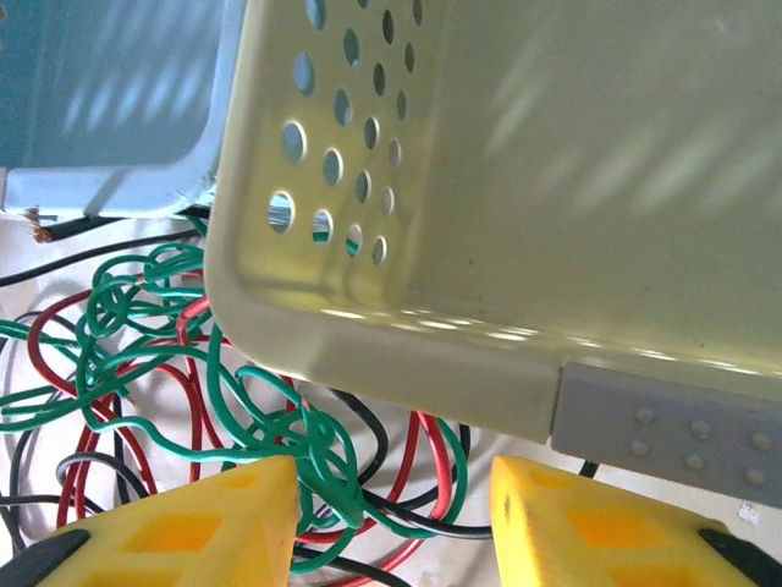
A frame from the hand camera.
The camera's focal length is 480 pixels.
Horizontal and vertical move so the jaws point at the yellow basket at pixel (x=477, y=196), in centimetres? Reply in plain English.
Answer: 2.7 cm to the right and 3.5 cm up in the tool frame.
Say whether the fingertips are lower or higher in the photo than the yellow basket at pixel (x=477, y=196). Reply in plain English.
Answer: The fingertips are lower in the photo.
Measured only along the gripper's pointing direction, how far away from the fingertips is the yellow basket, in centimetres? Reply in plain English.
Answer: 8.4 cm ahead.
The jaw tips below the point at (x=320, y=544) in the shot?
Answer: No.
